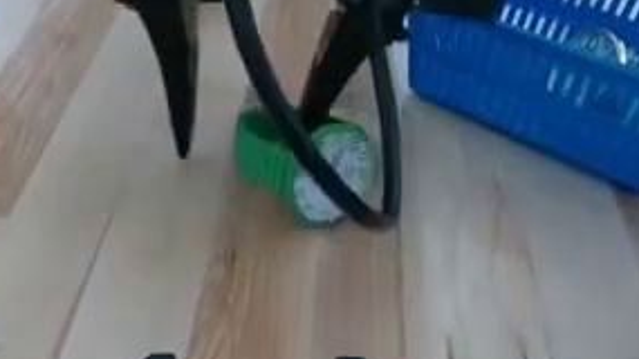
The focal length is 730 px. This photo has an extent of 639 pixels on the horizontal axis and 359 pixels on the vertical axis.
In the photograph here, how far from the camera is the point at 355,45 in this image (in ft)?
1.00

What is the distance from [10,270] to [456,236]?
0.18 meters

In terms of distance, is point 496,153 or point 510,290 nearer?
point 510,290

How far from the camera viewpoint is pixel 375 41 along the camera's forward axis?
301 mm

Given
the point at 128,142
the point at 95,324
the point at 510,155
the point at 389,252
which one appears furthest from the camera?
the point at 510,155

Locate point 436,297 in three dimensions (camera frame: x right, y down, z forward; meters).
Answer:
(0.044, 0.046, 0.292)

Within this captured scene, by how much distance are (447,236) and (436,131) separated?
79 mm

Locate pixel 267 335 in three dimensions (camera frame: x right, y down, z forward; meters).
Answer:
(-0.019, 0.057, 0.263)

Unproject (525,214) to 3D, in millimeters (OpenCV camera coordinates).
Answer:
(88, 16, 340)

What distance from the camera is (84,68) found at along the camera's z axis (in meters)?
0.39

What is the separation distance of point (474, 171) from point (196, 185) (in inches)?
5.14

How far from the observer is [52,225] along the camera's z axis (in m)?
0.29

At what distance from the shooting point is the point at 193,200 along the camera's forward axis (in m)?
0.32

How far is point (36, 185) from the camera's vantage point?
31.1 centimetres

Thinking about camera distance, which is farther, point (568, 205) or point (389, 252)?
point (568, 205)

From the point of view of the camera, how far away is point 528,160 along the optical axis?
0.37 m

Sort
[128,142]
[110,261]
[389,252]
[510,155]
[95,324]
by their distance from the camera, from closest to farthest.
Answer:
[95,324]
[110,261]
[389,252]
[128,142]
[510,155]

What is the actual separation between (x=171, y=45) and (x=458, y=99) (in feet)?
0.51

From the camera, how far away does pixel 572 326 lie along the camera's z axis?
28.9 centimetres

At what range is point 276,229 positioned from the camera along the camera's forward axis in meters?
0.31

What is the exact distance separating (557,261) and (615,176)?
0.07 metres

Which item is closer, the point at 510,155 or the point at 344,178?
the point at 344,178

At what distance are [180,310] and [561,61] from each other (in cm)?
19.8
